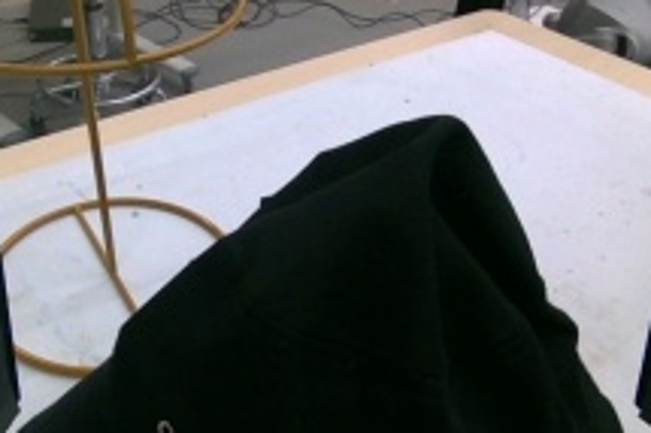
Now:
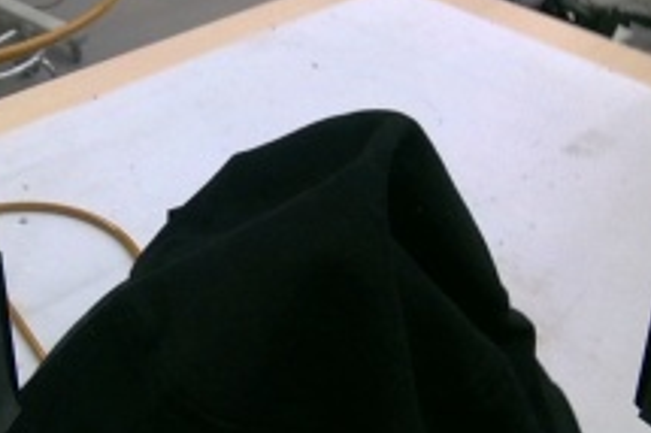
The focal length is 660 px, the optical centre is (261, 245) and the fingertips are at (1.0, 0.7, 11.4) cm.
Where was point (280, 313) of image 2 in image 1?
[338, 257]
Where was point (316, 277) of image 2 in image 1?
[368, 230]
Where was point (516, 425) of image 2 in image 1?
[533, 384]
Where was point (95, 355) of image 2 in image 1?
[195, 288]
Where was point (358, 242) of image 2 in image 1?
[402, 206]
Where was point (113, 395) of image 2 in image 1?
[206, 317]
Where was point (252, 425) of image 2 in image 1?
[311, 342]
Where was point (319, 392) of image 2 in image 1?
[364, 320]
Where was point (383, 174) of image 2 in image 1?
[429, 154]
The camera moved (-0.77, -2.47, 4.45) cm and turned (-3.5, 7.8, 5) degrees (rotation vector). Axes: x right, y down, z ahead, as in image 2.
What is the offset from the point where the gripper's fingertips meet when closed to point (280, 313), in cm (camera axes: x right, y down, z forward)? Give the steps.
Match in image 1: (338, 257)
Lens distortion: small
Without the rotation = (338, 257) rotated by (3.5, -7.8, -5) degrees = (247, 214)
Shift in y = 214 - 313 = -99 px
Pixels from centre = 214 - 245 = -31 px
Depth = (focal length · move down - pixels from centre · move ahead) / shift = (660 · (-2.47) - (-31) · 4.45) / (-99) = (-1630.2 - (-137.95)) / (-99) = -1492.25 / (-99) = 15.1 cm
Right of the camera = (x - centre x) · depth / focal length = (280 - 261) · 15.1 / 660 = 0.4 cm
Down from the camera = (y - centre y) · depth / focal length = (313 - 245) · 15.1 / 660 = 1.6 cm
From the fingertips = (right, down, depth) - fingertips = (0.4, 1.6, 15.1) - (1.0, 0.7, 11.4) = (-0.6, 0.9, 3.7) cm
Between the fingers? no
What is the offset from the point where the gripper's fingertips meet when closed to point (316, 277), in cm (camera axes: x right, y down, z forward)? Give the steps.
Match in image 1: (368, 230)
Lens distortion: small
Without the rotation = (368, 230) rotated by (3.5, -7.8, -5) degrees = (274, 185)
Shift in y = 185 - 277 = -92 px
Pixels from centre = 185 - 245 = -60 px
Depth = (focal length · move down - pixels from centre · move ahead) / shift = (660 · (-2.47) - (-60) · 4.45) / (-92) = (-1630.2 - (-267)) / (-92) = -1363.2 / (-92) = 14.8 cm
Right of the camera = (x - centre x) · depth / focal length = (316 - 261) · 14.8 / 660 = 1.2 cm
Down from the camera = (y - centre y) · depth / focal length = (277 - 245) · 14.8 / 660 = 0.7 cm
From the fingertips = (right, down, depth) - fingertips = (1.2, 0.7, 14.8) - (1.0, 0.7, 11.4) = (0.2, 0.0, 3.4) cm
Between the fingers? no
